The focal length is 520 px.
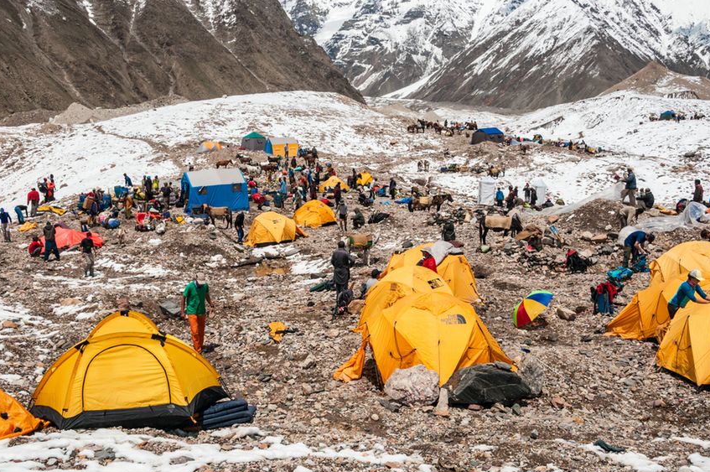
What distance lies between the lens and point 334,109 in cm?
6483

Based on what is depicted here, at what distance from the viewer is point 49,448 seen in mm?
6722

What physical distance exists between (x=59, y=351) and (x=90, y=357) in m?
4.30

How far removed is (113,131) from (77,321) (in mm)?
38601

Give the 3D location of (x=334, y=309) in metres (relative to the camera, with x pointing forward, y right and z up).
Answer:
(13.92, -0.55, -1.97)

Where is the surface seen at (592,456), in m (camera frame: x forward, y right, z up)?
(7.23, 3.24, -3.02)

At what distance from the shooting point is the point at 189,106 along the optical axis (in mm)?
57521

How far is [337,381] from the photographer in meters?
9.89

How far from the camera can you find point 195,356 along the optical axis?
8.66 meters

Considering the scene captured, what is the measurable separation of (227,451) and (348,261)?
6.78 meters

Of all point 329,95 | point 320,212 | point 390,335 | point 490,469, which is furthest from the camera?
point 329,95

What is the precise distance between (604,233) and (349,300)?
12832 mm

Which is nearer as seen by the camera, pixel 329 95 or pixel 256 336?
pixel 256 336

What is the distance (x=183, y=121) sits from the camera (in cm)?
5065

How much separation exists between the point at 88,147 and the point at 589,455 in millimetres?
42977

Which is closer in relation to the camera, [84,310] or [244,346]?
[244,346]

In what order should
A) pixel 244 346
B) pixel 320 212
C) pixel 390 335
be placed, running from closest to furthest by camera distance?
pixel 390 335, pixel 244 346, pixel 320 212

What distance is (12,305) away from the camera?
46.6 feet

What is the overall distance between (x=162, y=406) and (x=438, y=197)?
22.6 meters

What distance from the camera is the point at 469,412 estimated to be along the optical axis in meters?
8.58

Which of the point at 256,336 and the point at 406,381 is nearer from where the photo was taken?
the point at 406,381

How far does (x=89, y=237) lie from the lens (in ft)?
61.5

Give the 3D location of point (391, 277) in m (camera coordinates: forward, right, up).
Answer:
(12.53, 0.85, -0.99)
